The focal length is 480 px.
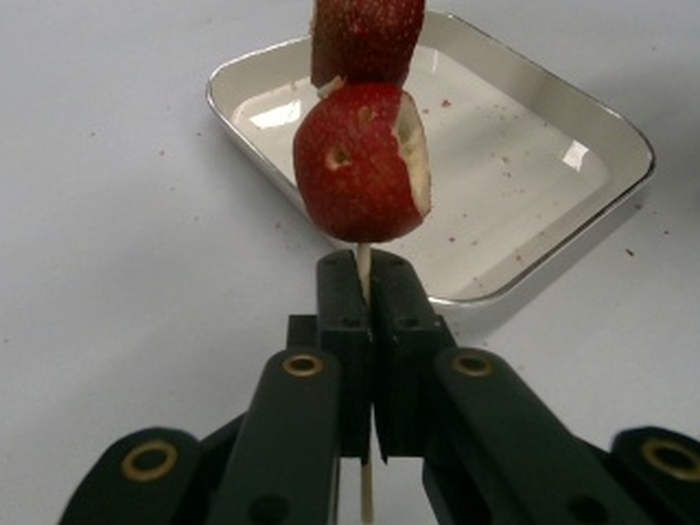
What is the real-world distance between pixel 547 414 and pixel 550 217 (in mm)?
153

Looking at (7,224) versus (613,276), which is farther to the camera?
(613,276)

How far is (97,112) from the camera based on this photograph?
0.199 m

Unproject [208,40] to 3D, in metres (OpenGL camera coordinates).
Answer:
(-0.075, 0.118, -0.245)

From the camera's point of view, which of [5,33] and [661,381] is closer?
[661,381]

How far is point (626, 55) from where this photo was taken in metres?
0.299

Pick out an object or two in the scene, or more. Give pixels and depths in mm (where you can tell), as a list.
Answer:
- thin wooden skewer [362, 261]
- tray [550, 165]: 219 mm

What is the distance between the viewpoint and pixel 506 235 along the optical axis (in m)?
0.188

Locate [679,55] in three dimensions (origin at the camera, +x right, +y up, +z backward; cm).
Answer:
(20.1, 12.7, -30.7)

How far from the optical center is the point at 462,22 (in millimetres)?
253

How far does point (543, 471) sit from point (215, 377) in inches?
4.20

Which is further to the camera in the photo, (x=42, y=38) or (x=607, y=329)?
(x=42, y=38)

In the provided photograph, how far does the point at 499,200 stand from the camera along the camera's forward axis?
200 millimetres

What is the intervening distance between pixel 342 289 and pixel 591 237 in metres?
0.149

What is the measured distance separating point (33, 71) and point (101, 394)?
0.563 feet

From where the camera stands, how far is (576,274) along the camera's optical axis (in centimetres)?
18.6

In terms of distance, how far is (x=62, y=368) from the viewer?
13.2 centimetres

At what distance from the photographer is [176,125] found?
202 millimetres
